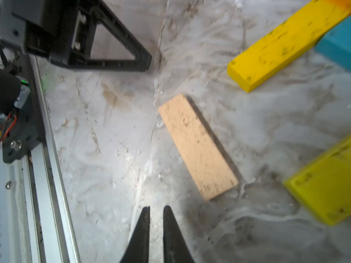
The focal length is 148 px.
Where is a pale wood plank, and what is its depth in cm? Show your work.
Location: (197, 145)
Edges: (169, 100), (222, 192)
Span in the image = √((222 − 169)² + (192 − 100)²) = 106 px
Real span ≈ 8.8 cm
Depth = focal length × real span / span in the image = 148 × 8.8 / 106 = 12.3 cm
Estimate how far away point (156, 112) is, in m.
0.17
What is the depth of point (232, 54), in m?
0.15
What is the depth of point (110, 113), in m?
0.18
